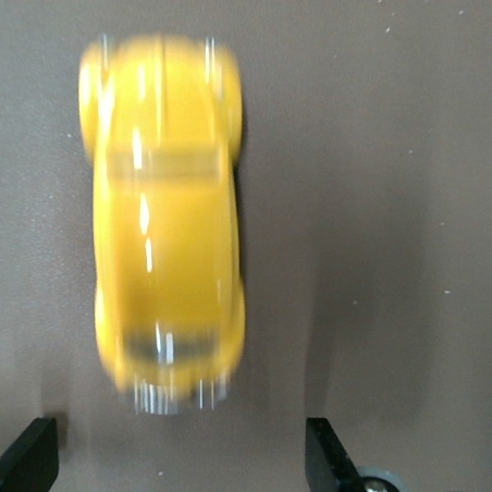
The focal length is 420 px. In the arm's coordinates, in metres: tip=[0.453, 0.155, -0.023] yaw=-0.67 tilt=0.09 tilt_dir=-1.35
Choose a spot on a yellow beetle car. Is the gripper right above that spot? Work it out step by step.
Yellow beetle car: pixel (160, 97)
Spot straight below the gripper: (182, 425)
Error right in the image ≈ -0.003 m
Error up in the image ≈ 0.114 m
Image right, in the arm's axes = (cos(yaw), sin(yaw)) = (cos(-0.67), sin(-0.67)) = (0.784, -0.621)
Image up, in the arm's axes = (-sin(yaw), cos(yaw)) = (0.621, 0.784)
Move = error right × image right + error up × image up = -0.003 × (0.784, -0.621) + 0.114 × (0.621, 0.784) = (0.068, 0.091) m
Goal = tip + move = (0.453, 0.155) + (0.068, 0.091) = (0.521, 0.246) m
Distance to move = √(0.068² + 0.091²) = 0.114 m
Lined up (within 0.02 m)? 0.114 ≥ 0.02, so no
